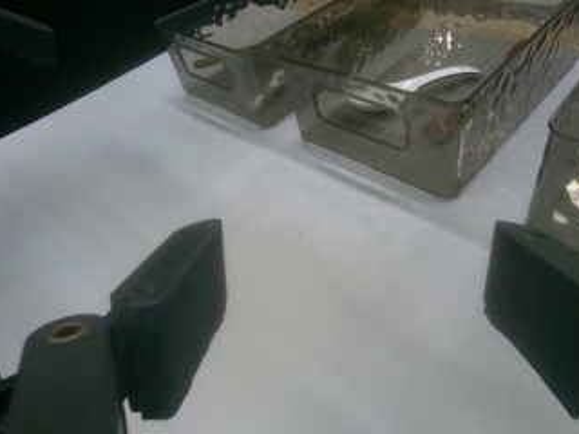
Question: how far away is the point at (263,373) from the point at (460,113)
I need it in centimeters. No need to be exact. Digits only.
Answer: 18

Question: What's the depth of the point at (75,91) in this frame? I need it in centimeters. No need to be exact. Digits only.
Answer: 63

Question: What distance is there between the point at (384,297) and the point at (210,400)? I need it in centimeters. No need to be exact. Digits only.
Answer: 11

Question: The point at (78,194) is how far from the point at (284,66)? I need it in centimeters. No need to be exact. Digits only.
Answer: 22

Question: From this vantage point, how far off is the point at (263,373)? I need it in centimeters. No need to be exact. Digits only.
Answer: 21

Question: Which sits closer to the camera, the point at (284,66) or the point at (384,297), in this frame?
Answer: point at (384,297)

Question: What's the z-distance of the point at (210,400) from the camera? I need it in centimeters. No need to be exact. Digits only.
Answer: 21

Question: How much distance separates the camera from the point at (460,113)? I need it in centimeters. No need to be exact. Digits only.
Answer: 21

